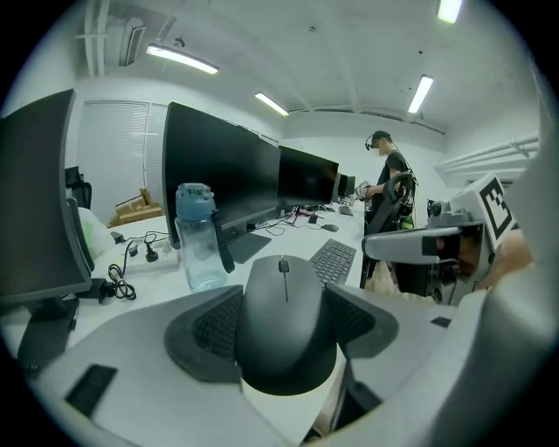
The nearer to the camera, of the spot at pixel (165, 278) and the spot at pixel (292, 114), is the spot at pixel (165, 278).
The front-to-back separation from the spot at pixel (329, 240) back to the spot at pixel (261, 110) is 2.506 m.
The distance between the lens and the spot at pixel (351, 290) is 0.074 m.
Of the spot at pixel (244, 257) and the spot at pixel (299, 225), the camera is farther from the spot at pixel (299, 225).
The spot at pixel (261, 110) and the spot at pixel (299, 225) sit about 4.021 m from each other.
